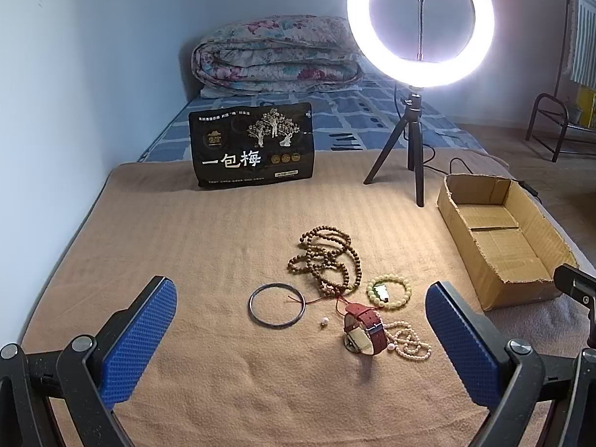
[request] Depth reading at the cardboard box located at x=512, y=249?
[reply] About 40.7cm
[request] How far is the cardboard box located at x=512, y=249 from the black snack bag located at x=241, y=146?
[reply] About 52.7cm
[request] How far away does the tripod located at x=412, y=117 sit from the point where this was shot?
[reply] About 50.8cm
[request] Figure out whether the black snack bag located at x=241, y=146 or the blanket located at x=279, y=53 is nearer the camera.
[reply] The black snack bag
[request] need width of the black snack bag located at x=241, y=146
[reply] About 15.1cm
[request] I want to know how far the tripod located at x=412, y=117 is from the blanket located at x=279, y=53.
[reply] About 80.7cm
